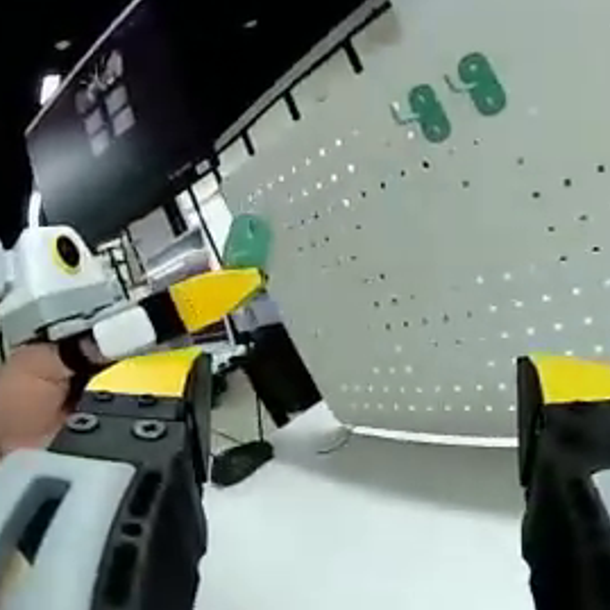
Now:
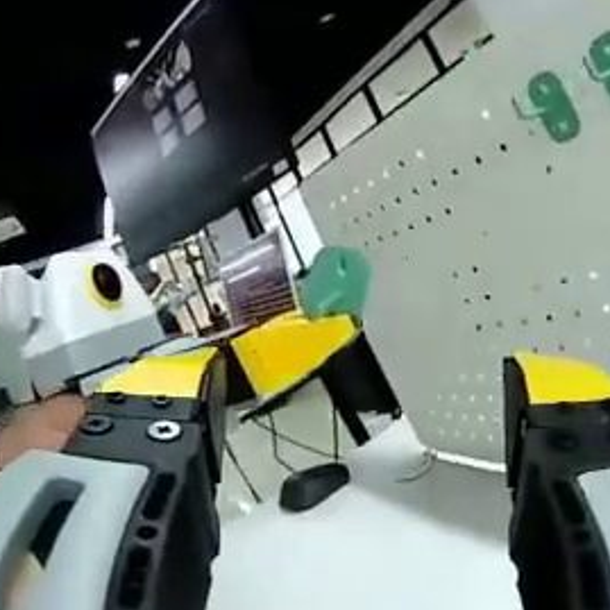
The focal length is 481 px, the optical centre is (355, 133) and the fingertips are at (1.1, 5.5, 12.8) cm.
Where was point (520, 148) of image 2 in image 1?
[406, 148]
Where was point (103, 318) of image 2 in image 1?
[66, 280]
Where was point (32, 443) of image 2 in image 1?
[9, 394]
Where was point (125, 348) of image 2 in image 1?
[86, 304]
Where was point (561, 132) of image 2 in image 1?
[435, 134]
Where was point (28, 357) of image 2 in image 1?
[2, 314]
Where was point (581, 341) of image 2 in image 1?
[498, 333]
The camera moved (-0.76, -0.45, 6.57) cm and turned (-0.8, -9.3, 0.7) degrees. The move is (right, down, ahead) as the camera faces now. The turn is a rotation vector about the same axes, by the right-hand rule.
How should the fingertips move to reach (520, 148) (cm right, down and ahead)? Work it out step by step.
In image 1: (406, 148)
Lens distortion: too large to triangulate
Depth by eye ≈ 30.5 cm
Right of the camera ≈ 10.9 cm
Down from the camera ≈ 1.0 cm
From the fingertips = (right, down, depth) − fingertips = (10.9, 1.0, 30.5) − (1.1, 5.5, 12.8) = (9.8, -4.5, 17.7) cm
Would the fingertips close on that exact spot? no
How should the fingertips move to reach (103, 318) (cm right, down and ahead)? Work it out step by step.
In image 1: (66, 280)
Lens distortion: too large to triangulate
Depth by eye ≈ 20.8 cm
Right of the camera ≈ -12.9 cm
Down from the camera ≈ 9.5 cm
From the fingertips = (right, down, depth) − fingertips = (-12.9, 9.5, 20.8) − (1.1, 5.5, 12.8) = (-14.0, 4.0, 8.0) cm
Would the fingertips close on that exact spot? no
